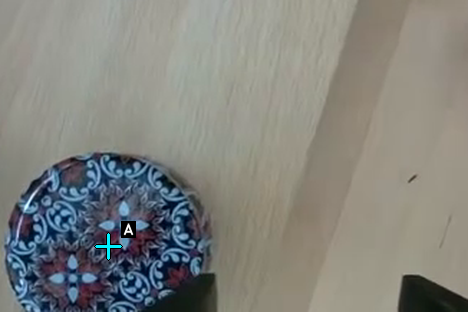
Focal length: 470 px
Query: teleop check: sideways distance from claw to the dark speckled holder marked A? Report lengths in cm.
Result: left by 5.7
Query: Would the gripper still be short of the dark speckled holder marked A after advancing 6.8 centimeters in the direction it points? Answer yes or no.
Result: No.
